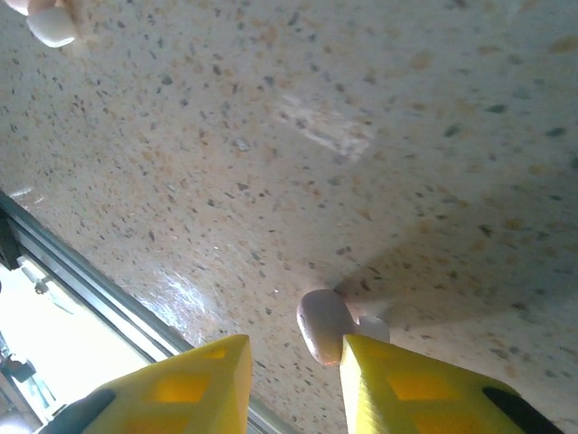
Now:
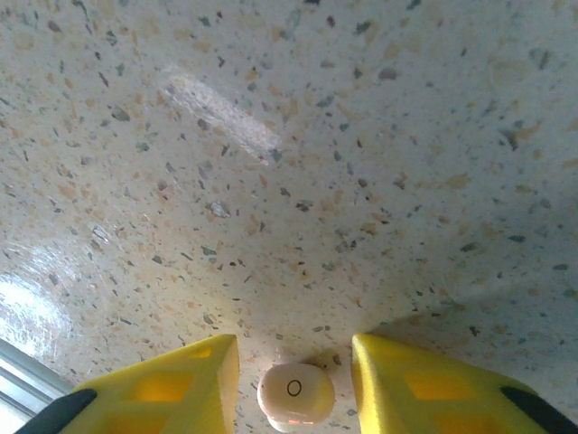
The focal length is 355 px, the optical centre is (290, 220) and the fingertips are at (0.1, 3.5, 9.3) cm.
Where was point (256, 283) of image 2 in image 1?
[282, 211]
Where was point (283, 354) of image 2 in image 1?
[319, 285]
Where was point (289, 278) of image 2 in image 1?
[305, 200]
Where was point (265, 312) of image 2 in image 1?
[296, 240]
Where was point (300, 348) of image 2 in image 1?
[331, 276]
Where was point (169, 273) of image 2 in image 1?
[220, 214]
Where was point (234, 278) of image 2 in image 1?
[265, 209]
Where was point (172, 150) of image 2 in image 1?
[202, 99]
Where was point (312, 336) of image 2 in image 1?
[337, 261]
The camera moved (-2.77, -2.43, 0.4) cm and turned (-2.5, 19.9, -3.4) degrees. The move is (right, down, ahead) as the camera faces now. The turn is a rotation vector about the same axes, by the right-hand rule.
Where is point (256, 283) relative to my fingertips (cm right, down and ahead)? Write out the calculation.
Same point in image 1: (282, 211)
Lens distortion: small
Corrected for the turn = (282, 211) rotated by (2.5, -19.9, 3.4) degrees = (153, 190)
Disparity in x = 153 - 256 = -103 px
Pixels from centre = 153 - 290 = -137 px
Depth = (focal length × move right - pixels from centre × move ahead) / disparity = (355 × (-2.77) - (-137) × 0.4) / (-103) = (-983.35 - (-54.8)) / (-103) = -928.55 / (-103) = 9.0 cm
Right of the camera = (x - centre x) × depth / focal length = (256 - 290) × 9.0 / 355 = -0.9 cm
Down from the camera = (y - centre y) × depth / focal length = (283 - 220) × 9.0 / 355 = 1.6 cm
From the fingertips = (right, down, depth) - fingertips = (-0.9, 1.6, 9.0) - (0.1, 3.5, 9.3) = (-1.0, -1.9, -0.3) cm
Would the fingertips close on that exact spot? no
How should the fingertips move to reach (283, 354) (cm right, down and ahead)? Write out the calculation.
Same point in image 1: (319, 285)
Lens distortion: small
Corrected for the turn = (319, 285) rotated by (2.5, -19.9, 3.4) degrees = (190, 269)
Disparity in x = 190 - 283 = -93 px
Pixels from centre = 190 - 290 = -100 px
Depth = (focal length × move right - pixels from centre × move ahead) / disparity = (355 × (-2.77) - (-100) × 0.4) / (-93) = (-983.35 - (-40)) / (-93) = -943.35 / (-93) = 10.1 cm
Right of the camera = (x - centre x) × depth / focal length = (283 - 290) × 10.1 / 355 = -0.2 cm
Down from the camera = (y - centre y) × depth / focal length = (354 - 220) × 10.1 / 355 = 3.8 cm
From the fingertips = (right, down, depth) - fingertips = (-0.2, 3.8, 10.1) - (0.1, 3.5, 9.3) = (-0.3, 0.3, 0.8) cm
Would the fingertips close on that exact spot? maybe
